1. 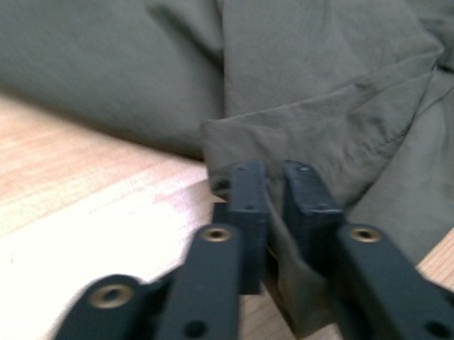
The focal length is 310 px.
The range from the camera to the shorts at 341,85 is 0.155 meters.
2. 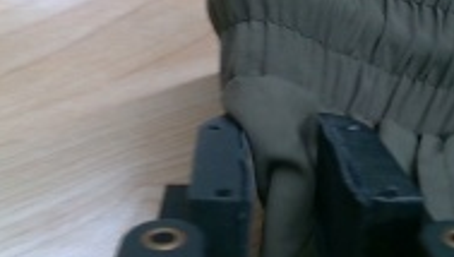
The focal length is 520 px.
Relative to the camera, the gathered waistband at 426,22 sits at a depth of 0.149 meters.
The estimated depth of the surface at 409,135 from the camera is 0.160 meters.
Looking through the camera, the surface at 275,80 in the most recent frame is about 0.125 meters away.
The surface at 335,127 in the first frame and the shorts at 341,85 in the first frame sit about 0.030 meters from each other.
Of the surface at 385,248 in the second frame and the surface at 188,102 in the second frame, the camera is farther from the surface at 188,102 in the second frame.
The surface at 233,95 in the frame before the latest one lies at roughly 0.128 meters from the camera.
